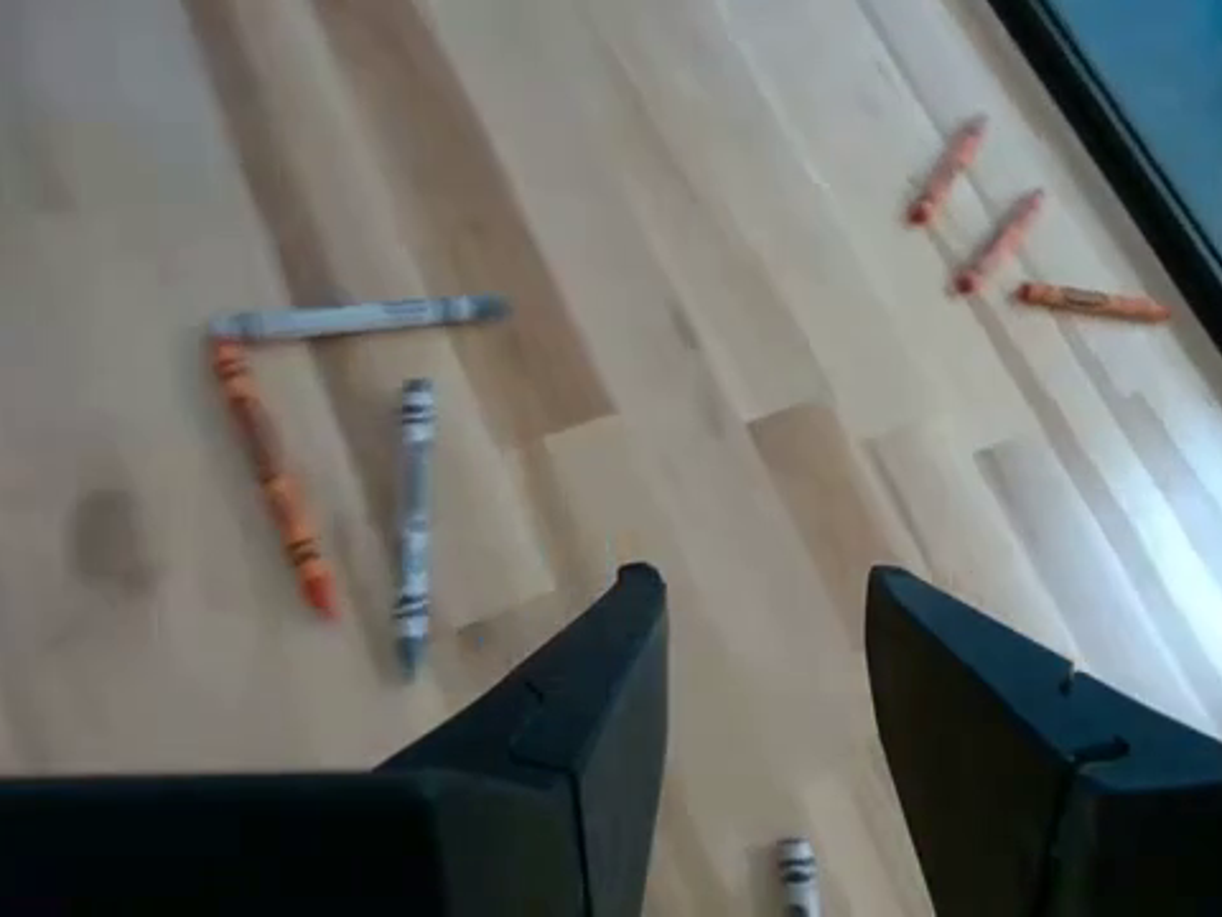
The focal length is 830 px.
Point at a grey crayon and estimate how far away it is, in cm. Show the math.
Pixel: (451, 309)
Edges: (210, 330), (507, 307)
Span in pixels = sqrt((507 - 210)^2 + (330 - 307)^2) = 298 px
Actual span: about 9.2 cm
Depth = focal length * actual span / span in pixels = 830 * 9.2 / 298 = 25.6 cm
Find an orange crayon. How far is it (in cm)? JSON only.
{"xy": [232, 370], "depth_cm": 24.4}
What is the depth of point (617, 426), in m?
0.289
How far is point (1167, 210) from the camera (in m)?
0.424
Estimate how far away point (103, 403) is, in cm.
23.5
